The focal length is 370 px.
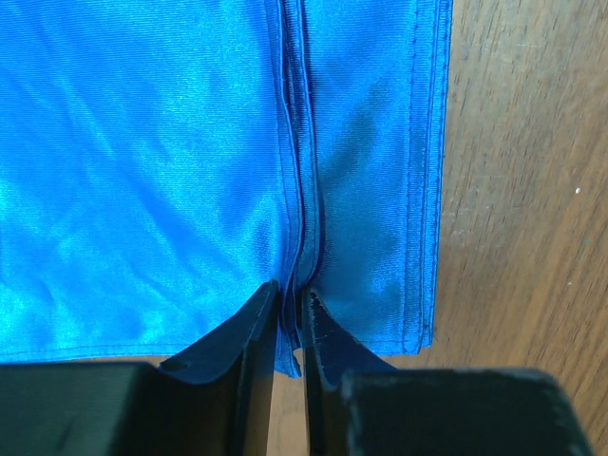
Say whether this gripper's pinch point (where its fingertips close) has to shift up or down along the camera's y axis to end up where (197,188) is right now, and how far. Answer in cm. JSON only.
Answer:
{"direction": "up", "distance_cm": 4.0}

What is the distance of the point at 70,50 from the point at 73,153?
37mm

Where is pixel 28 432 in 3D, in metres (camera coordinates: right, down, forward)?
(-0.023, 0.016, 0.030)

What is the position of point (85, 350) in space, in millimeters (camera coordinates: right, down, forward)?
(-109, 57, 177)

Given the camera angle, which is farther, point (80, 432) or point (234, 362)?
point (234, 362)

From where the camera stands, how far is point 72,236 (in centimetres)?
15.7

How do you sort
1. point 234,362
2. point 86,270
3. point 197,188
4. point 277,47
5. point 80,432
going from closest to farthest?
point 80,432
point 234,362
point 277,47
point 197,188
point 86,270

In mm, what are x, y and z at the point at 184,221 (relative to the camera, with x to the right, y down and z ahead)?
(-49, -4, 144)

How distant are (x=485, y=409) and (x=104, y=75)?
5.83 inches

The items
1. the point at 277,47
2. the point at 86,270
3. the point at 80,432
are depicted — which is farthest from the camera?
the point at 86,270

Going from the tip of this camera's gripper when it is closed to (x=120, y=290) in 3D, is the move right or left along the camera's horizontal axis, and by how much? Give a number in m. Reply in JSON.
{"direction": "left", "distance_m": 0.077}

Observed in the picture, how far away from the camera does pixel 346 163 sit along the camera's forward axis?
12.6 cm

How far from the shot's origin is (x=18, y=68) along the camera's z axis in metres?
0.136

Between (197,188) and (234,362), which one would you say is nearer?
(234,362)

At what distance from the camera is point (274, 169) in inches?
5.17

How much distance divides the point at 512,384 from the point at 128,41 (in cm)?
14.2

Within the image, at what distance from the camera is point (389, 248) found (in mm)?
136

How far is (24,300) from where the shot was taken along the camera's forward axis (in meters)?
0.172

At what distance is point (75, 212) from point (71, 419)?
14.6 centimetres

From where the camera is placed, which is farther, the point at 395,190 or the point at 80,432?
the point at 395,190

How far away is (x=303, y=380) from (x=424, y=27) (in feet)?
0.498

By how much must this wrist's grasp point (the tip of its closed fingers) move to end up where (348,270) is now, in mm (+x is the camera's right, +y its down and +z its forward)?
(23, -9, -7)

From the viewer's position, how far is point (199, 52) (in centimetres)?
12.0

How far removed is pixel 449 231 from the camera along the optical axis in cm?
13.3

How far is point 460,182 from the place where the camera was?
0.125 m

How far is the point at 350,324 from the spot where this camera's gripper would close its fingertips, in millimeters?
28

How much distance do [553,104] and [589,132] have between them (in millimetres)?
14
